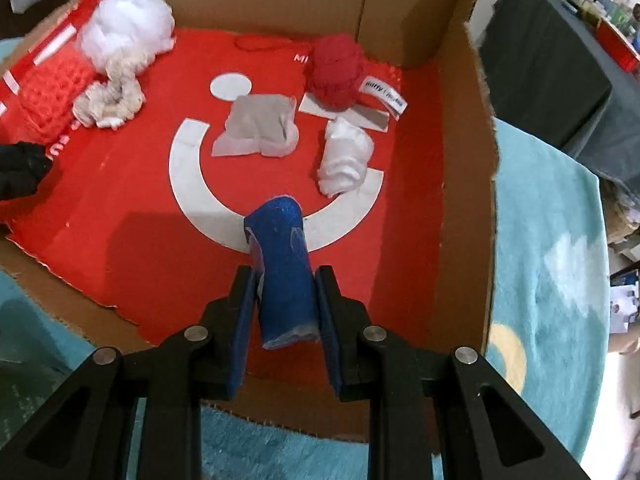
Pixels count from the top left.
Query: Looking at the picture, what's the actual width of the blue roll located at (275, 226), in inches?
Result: 0.8 inches
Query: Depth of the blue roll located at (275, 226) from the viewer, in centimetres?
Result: 12.9 centimetres
